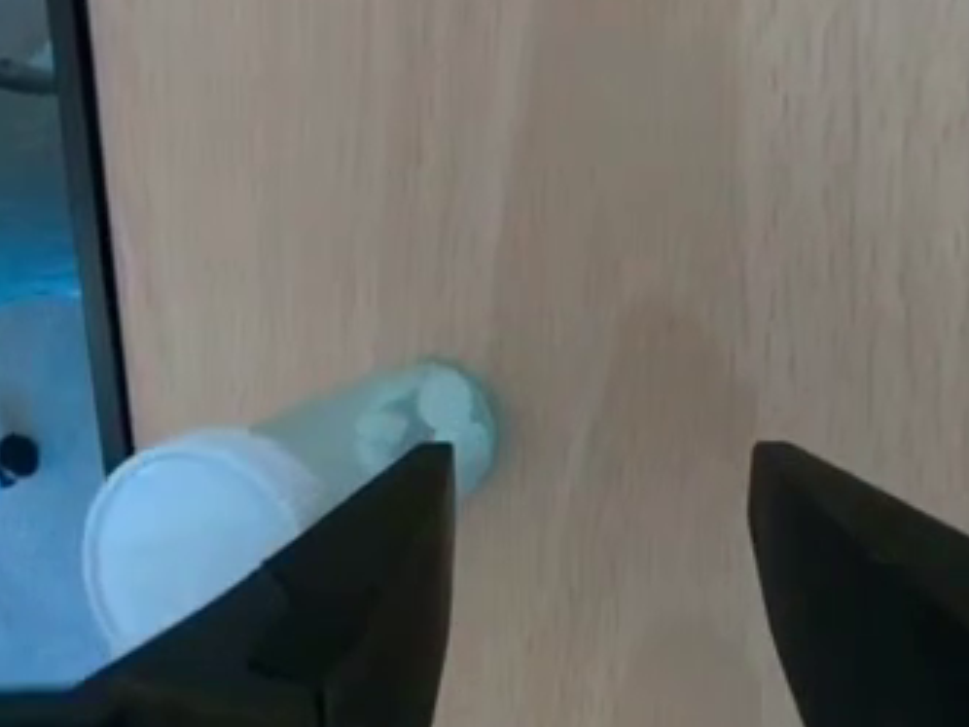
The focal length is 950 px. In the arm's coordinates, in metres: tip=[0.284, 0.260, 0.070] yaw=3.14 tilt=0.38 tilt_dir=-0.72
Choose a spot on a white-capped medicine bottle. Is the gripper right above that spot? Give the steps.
White-capped medicine bottle: at (281, 503)
Where the gripper would land: (653, 418)
Gap right in the image: about -0.024 m
Gap up in the image: about 0.003 m
Image right, in the arm's axes = (cos(yaw), sin(yaw)) = (cos(3.14), sin(3.14)) = (-1.000, 0.002)
Image up, in the arm's axes = (-sin(yaw), cos(yaw)) = (-0.002, -1.000)
Move = gap right * image right + gap up * image up = -0.024 * (-1.000, 0.002) + 0.003 * (-0.002, -1.000) = (0.024, -0.003) m
Target = tip + move = (0.284, 0.260) + (0.024, -0.003) = (0.308, 0.257) m
Distance to move = sqrt(0.024^2 + (-0.003)^2) = 0.024 m
Lined up (within 0.02 m)? 0.024 >= 0.02, so no
